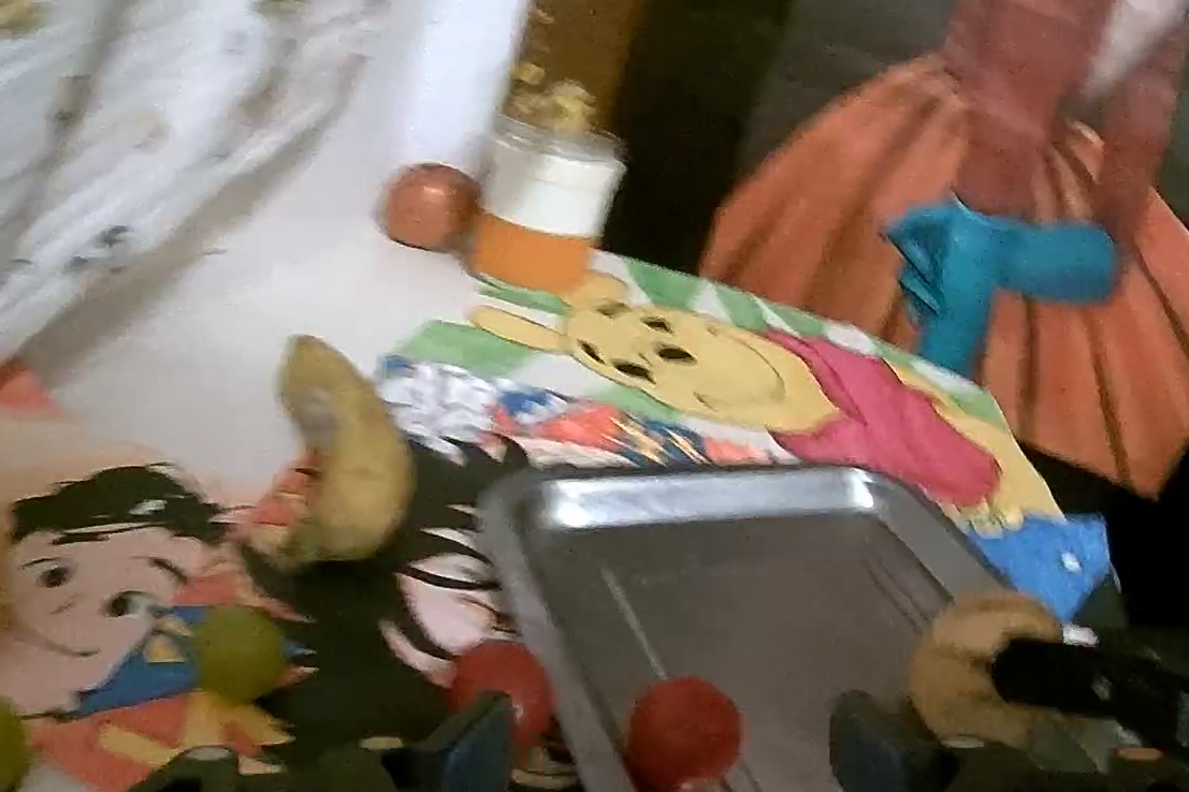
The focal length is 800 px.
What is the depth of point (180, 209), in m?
0.276
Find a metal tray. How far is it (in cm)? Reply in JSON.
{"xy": [720, 511], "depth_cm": 32.4}
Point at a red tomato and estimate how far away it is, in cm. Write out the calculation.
Location: (684, 736)
Edges: (624, 744), (742, 730)
Span in pixels = sqrt((742 - 624)**2 + (744 - 730)**2) = 119 px
Physical span ~ 3.0 cm
Distance from the camera = focal length * physical span / span in pixels = 800 * 3.0 / 119 = 20.2 cm
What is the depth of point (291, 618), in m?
0.212
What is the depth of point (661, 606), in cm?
26.9
